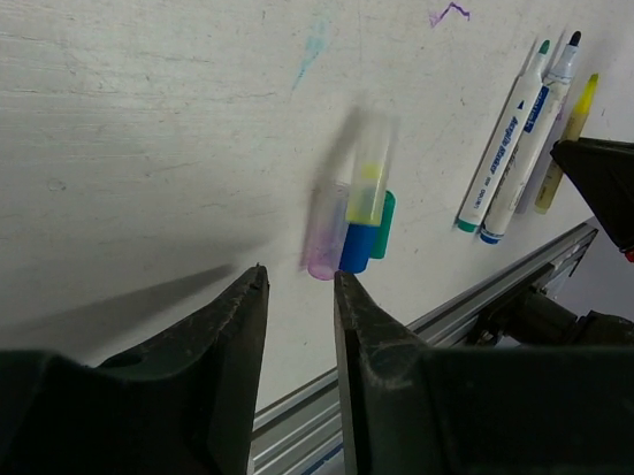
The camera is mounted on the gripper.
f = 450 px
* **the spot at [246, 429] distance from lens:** 11 centimetres.
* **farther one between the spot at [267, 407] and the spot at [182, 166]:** The spot at [267, 407].
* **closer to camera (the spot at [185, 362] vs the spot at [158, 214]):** The spot at [185, 362].
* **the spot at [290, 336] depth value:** 21 centimetres.
